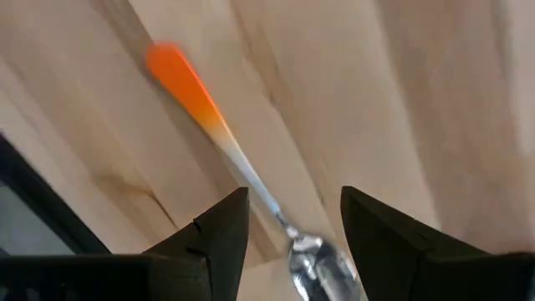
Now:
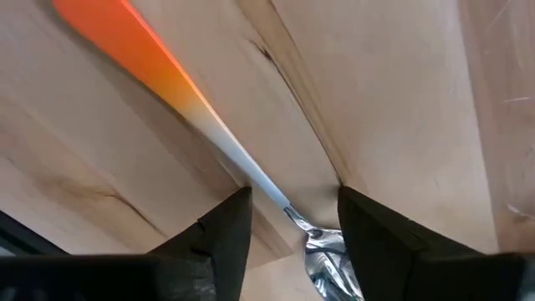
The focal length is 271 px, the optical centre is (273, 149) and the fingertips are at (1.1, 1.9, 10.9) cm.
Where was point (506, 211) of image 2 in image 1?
[451, 221]
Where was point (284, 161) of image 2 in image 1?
[277, 173]
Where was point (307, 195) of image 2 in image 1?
[293, 202]
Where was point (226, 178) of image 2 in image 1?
[233, 184]
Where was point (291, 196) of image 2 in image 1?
[281, 203]
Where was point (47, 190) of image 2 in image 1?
[101, 185]
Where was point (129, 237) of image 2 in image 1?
[153, 232]
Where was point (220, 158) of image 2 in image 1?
[231, 168]
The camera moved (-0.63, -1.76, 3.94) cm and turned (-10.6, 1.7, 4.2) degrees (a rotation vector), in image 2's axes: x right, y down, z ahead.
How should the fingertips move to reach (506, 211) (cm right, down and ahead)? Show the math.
Same point in image 1: (451, 221)
Lens distortion: small
Corrected for the turn = (451, 221) rotated by (10.6, -1.7, -4.2) degrees = (438, 156)
Disparity in x = 438 − 506 = -68 px
Pixels from centre = 438 − 273 = 165 px
Depth = (focal length × move right − pixels from centre × move ahead) ÷ disparity = (271 × (-0.63) − 165 × 3.94) ÷ (-68) = (-170.73 − 650.1) ÷ (-68) = -820.83 ÷ (-68) = 12.1 cm
Right of the camera ≈ 10.6 cm
Down from the camera ≈ 2.8 cm
Offset = (right, down, depth) − fingertips = (10.6, 2.8, 12.1) − (1.1, 1.9, 10.9) = (9.5, 0.9, 1.2) cm
Would closing now pinch that exact spot? no
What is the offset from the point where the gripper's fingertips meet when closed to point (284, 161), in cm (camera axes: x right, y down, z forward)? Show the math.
Same point in image 1: (277, 173)
Lens distortion: small
Corrected for the turn = (277, 173) rotated by (10.6, -1.7, -4.2) degrees = (269, 123)
Disparity in y = 123 − 161 = -38 px
Pixels from centre = 123 − 149 = -26 px
Depth = (focal length × move down − pixels from centre × move ahead) ÷ disparity = (271 × (-1.76) − (-26) × 3.94) ÷ (-38) = (-476.96 − (-102.44)) ÷ (-38) = -374.52 ÷ (-38) = 9.9 cm
Right of the camera = (x − centre x) × depth ÷ focal length = (284 − 273) × 9.9 ÷ 271 = 0.4 cm
Down from the camera = (y − centre y) × depth ÷ focal length = (161 − 149) × 9.9 ÷ 271 = 0.4 cm
Offset = (right, down, depth) − fingertips = (0.4, 0.4, 9.9) − (1.1, 1.9, 10.9) = (-0.7, -1.5, -1.0) cm
Would closing now pinch that exact spot? maybe
